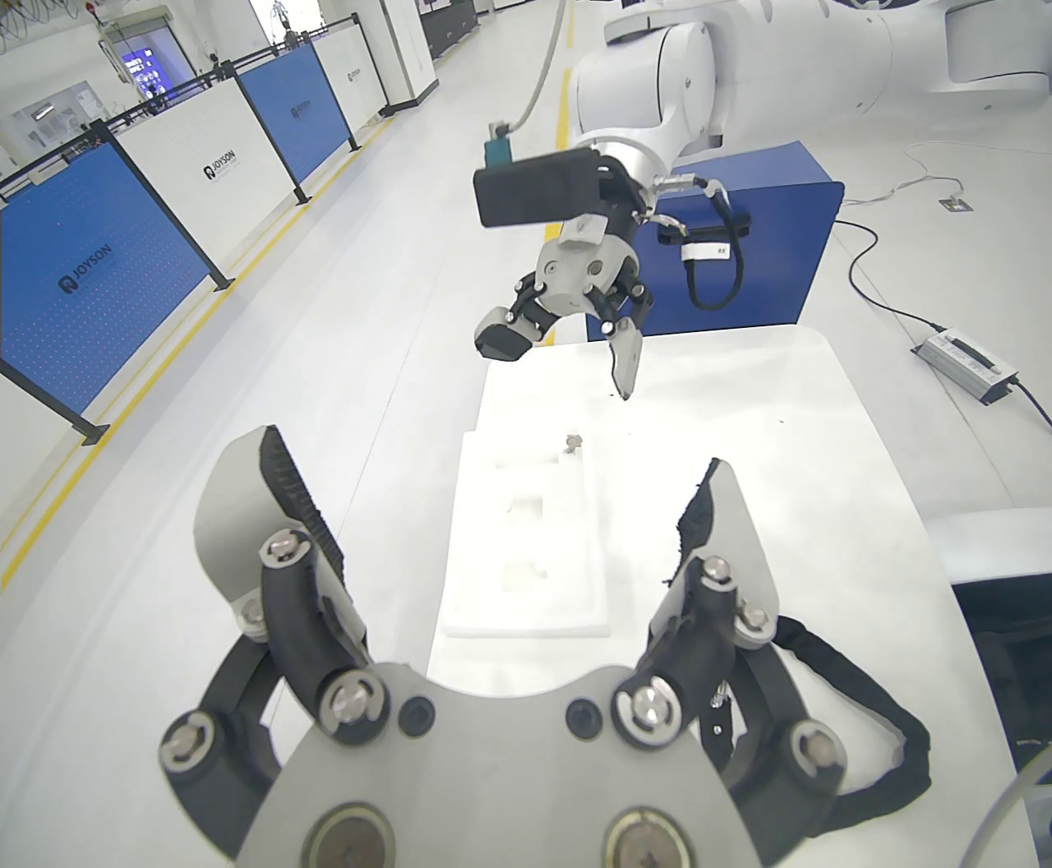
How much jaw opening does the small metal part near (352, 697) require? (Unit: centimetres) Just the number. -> 1
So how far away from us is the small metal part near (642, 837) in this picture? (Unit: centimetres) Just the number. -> 5
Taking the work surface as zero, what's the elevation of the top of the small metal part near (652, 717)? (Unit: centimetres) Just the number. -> 44
